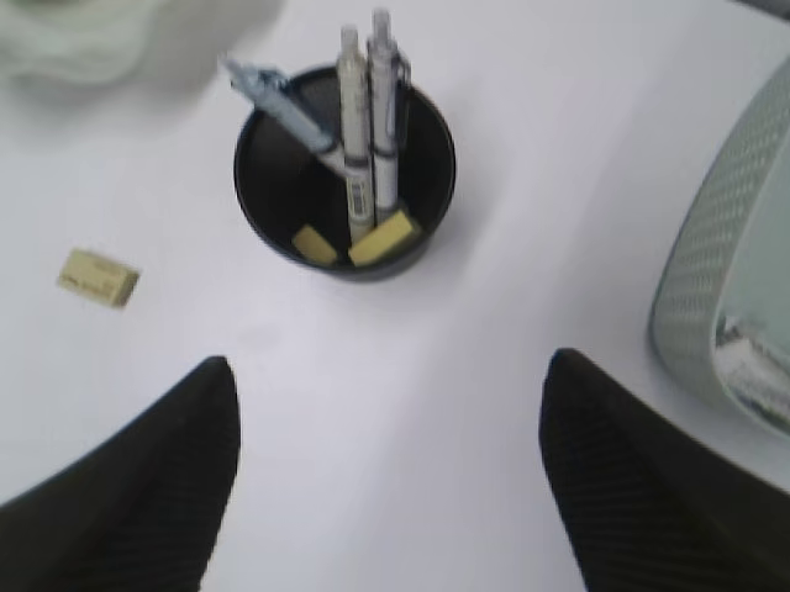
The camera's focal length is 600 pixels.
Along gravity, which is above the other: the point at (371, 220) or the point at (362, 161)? point at (362, 161)
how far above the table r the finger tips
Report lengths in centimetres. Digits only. 18.6
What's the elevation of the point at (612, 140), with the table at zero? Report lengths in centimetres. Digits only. 0.0
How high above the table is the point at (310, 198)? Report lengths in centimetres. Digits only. 2.2
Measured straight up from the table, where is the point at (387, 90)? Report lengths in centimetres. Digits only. 10.5
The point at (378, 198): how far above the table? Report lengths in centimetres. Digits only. 6.6
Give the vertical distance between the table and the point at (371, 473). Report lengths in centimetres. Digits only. 0.0
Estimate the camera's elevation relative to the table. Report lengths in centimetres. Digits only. 30.9
